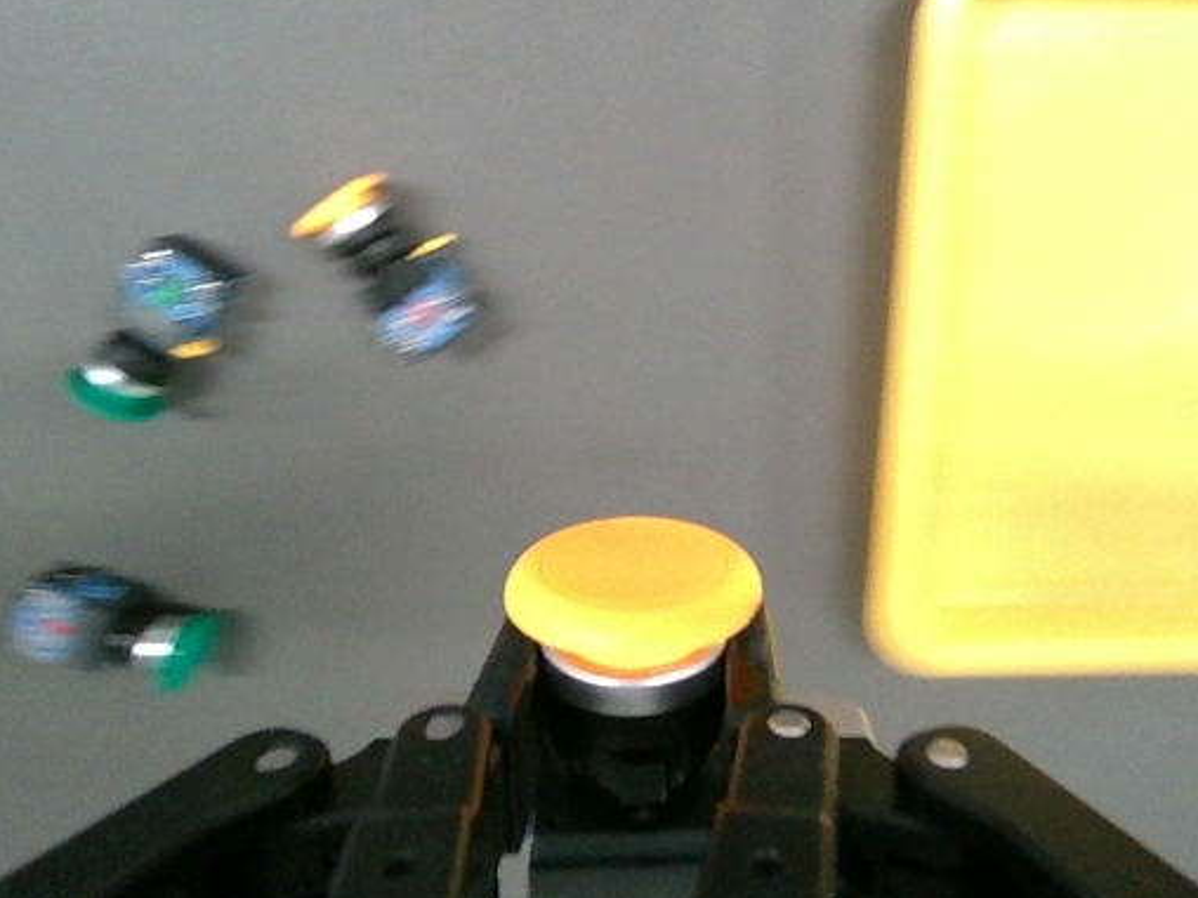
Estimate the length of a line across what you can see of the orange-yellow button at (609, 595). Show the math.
Physical size ~ 3.9 cm
Edge pixels: (505, 595), (760, 595)
Size in pixels = 760 - 505 = 255 px
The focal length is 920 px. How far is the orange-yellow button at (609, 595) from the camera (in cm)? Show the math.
Depth = focal length * physical size / size in pixels = 920 * 3.9 / 255 = 14.1 cm
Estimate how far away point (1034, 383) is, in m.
0.431
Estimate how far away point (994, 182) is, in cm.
40.5
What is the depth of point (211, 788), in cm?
10.4
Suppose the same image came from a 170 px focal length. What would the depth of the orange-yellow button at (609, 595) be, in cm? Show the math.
Depth = focal length * physical size / size in pixels = 170 * 3.9 / 255 = 2.6 cm
